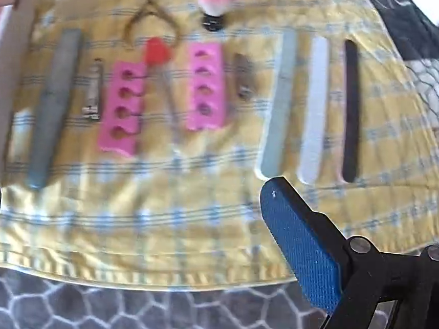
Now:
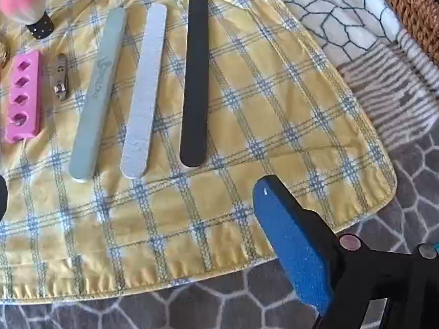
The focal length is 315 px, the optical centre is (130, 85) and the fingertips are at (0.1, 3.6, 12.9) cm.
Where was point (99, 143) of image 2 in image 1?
[283, 148]
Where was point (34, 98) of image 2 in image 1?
[220, 91]
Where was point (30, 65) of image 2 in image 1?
[210, 56]
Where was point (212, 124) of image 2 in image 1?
[361, 151]
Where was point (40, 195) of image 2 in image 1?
[224, 186]
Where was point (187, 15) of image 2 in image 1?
[343, 53]
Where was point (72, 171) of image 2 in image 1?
[263, 170]
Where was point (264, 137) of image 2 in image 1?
[390, 169]
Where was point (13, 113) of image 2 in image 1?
[197, 100]
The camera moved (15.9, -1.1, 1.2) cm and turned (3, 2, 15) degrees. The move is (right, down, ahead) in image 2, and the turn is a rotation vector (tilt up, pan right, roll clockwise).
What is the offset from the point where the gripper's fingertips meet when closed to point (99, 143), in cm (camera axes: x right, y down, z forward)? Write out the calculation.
In image 1: (283, 148)
Lens distortion: too large to triangulate
Depth ~ 23.9 cm
Right of the camera = (x - centre x) * depth / focal length = (99 - 130) * 23.9 / 315 = -2.4 cm
Down from the camera = (y - centre y) * depth / focal length = (143 - 85) * 23.9 / 315 = 4.4 cm
From the fingertips = (right, down, depth) - fingertips = (-2.4, 4.4, 23.9) - (0.1, 3.6, 12.9) = (-2.5, 0.8, 11.0) cm
Is that point where the fingertips would close? no
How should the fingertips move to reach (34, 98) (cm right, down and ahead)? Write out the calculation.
In image 1: (220, 91)
Lens distortion: small
Without the rotation = (220, 91) rotated by (-3, -2, -15) degrees = (209, 85)
Parallax in x = 209 - 34 = 175 px
Pixels from centre = 209 - 130 = 79 px
Depth = (focal length * move right - pixels from centre * move ahead) / parallax = (315 * 15.9 - 79 * 1.2) / 175 = (5008.5 - 94.8) / 175 = 4913.7 / 175 = 28.1 cm
Right of the camera ~ -8.9 cm
Down from the camera ~ 1.2 cm
From the fingertips = (right, down, depth) - fingertips = (-8.9, 1.2, 28.1) - (0.1, 3.6, 12.9) = (-9.0, -2.4, 15.2) cm
Is that point where the fingertips would close? no
